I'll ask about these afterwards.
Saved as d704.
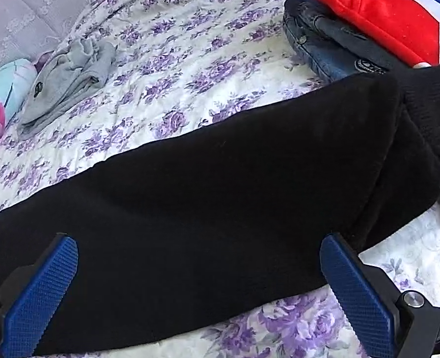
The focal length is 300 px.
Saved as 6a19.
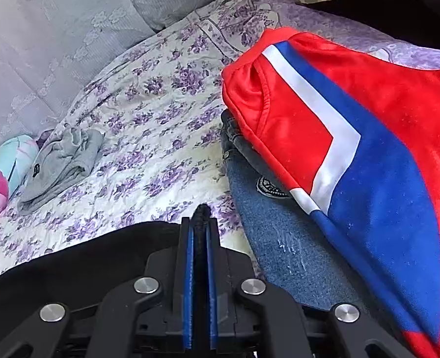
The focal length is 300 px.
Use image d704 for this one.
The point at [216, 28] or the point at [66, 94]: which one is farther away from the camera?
The point at [66, 94].
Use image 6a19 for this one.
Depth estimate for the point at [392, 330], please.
123mm.
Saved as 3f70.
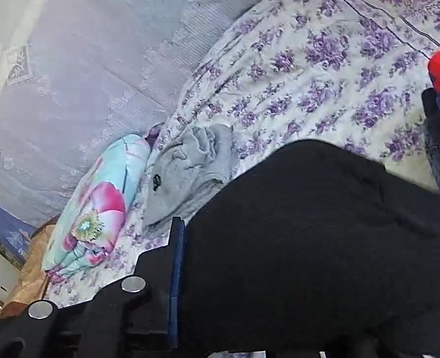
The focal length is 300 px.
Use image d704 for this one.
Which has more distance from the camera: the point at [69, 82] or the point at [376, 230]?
The point at [69, 82].
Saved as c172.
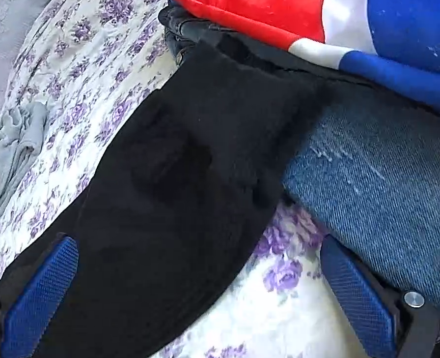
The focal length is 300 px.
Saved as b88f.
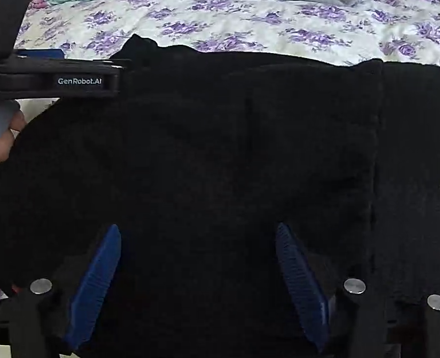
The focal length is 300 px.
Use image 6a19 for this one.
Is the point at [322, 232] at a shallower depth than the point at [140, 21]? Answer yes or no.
Yes.
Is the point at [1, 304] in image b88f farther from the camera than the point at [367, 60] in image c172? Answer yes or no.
No.
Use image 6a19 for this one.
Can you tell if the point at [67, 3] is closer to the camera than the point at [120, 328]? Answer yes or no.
No.
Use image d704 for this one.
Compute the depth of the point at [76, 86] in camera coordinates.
523mm.
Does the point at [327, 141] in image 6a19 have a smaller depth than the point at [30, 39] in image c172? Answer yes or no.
Yes.
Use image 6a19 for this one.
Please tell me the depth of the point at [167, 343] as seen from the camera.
67mm.
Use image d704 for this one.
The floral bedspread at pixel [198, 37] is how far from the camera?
462mm.
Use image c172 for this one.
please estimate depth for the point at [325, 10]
123mm.
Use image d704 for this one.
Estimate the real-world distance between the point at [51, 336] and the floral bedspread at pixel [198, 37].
462mm.
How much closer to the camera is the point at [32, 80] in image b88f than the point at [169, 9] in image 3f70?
532mm.
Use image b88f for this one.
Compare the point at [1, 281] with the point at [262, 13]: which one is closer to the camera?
The point at [1, 281].
